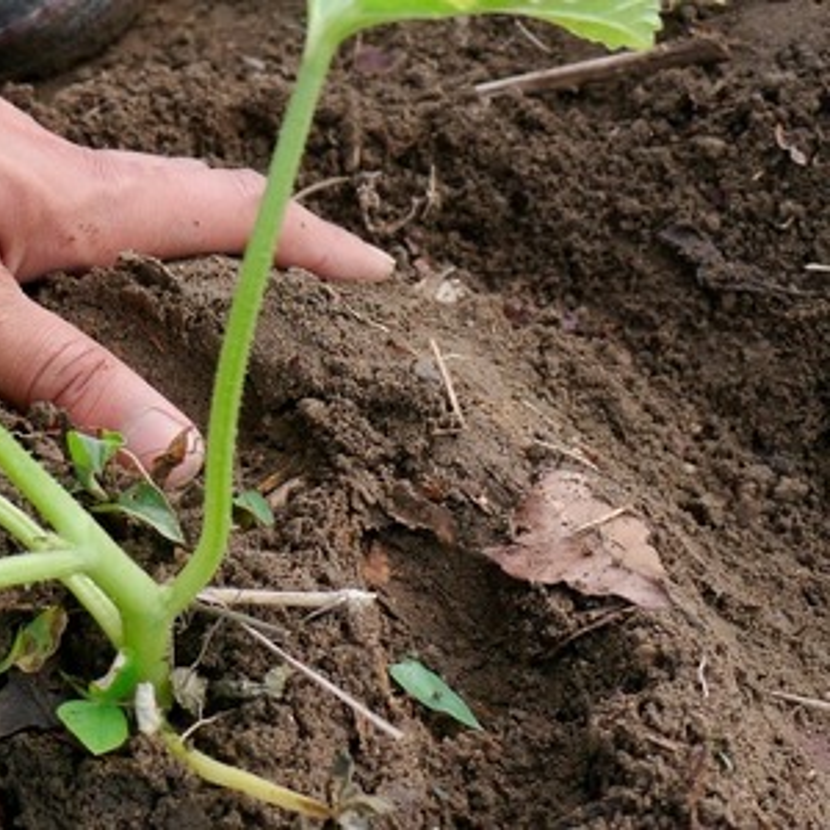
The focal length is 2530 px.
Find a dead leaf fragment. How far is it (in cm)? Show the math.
Position in the image: (582, 543)
Edge pixels: (515, 515), (668, 593)
Apparent size = √((668 - 515)² + (593 - 515)²) = 172 px
Real size ≈ 4.0 cm
Depth = focal length · real size / apparent size = 2530 · 4.0 / 172 = 58.8 cm
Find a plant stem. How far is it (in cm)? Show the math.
Position in the image: (244, 330)
Edge pixels: (178, 612), (311, 37)
Apparent size = √((311 - 178)² + (612 - 37)²) = 590 px
Real size ≈ 11.5 cm
Depth = focal length · real size / apparent size = 2530 · 11.5 / 590 = 49.3 cm
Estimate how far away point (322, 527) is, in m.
0.598
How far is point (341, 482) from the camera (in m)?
0.610
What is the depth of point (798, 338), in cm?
69.1
